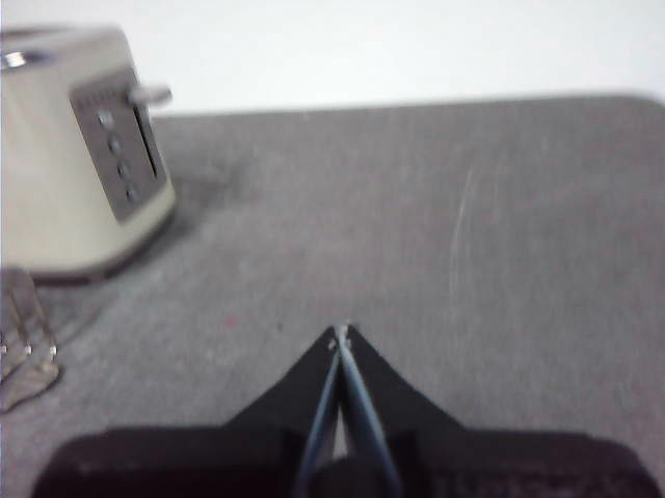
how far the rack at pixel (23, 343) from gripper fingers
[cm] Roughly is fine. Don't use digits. thirty centimetres
